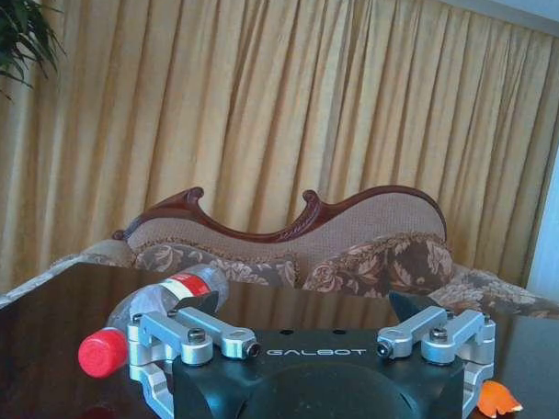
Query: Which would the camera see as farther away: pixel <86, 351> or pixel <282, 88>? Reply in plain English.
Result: Pixel <282, 88> is farther.
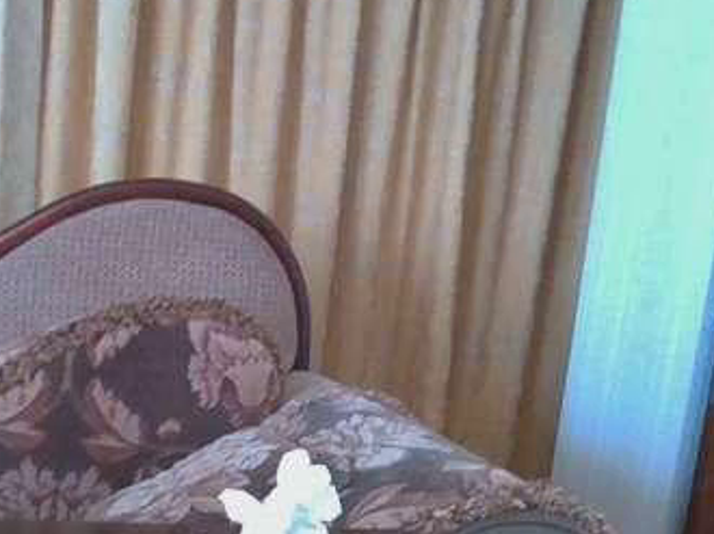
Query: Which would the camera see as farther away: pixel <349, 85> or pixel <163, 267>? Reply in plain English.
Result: Pixel <349, 85> is farther.
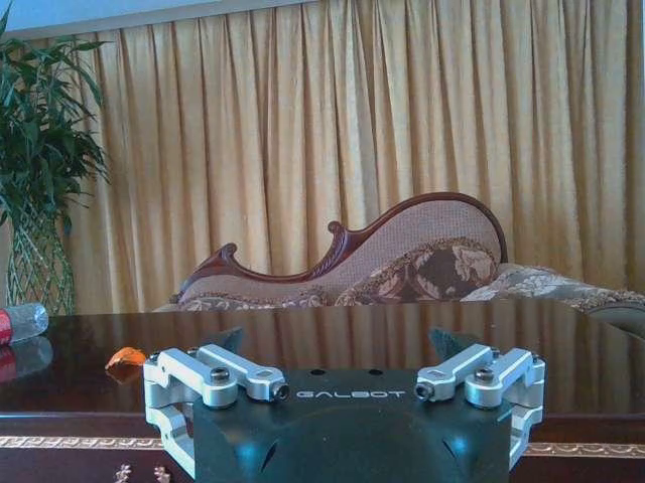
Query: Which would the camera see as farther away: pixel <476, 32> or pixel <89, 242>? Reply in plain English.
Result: Pixel <89, 242> is farther.
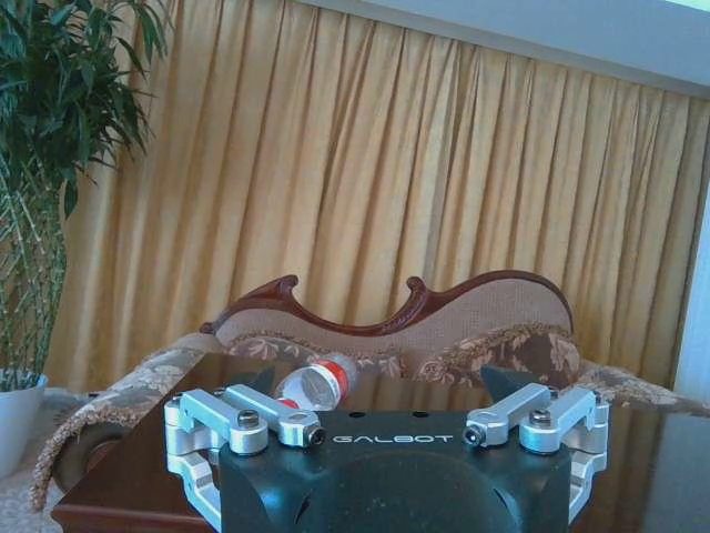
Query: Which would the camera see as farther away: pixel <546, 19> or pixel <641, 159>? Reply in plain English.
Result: Pixel <641, 159> is farther.
